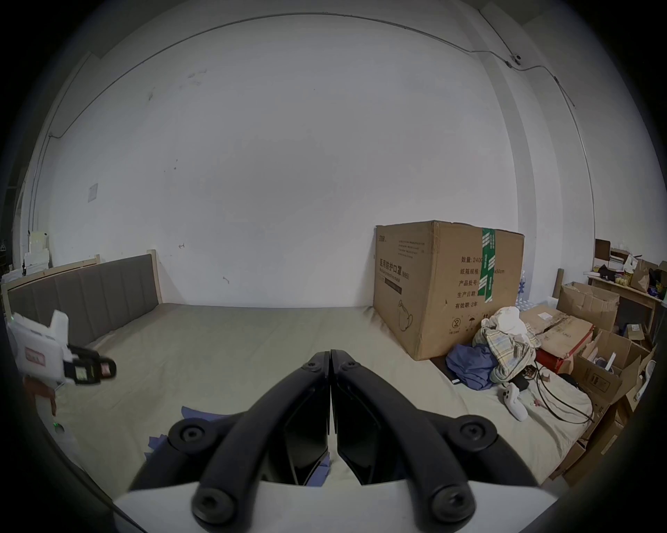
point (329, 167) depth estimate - 107.4 cm.
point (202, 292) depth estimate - 111.5 cm.
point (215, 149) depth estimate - 97.6 cm.
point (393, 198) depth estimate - 113.8 cm.
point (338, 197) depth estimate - 111.0 cm.
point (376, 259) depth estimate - 115.0 cm.
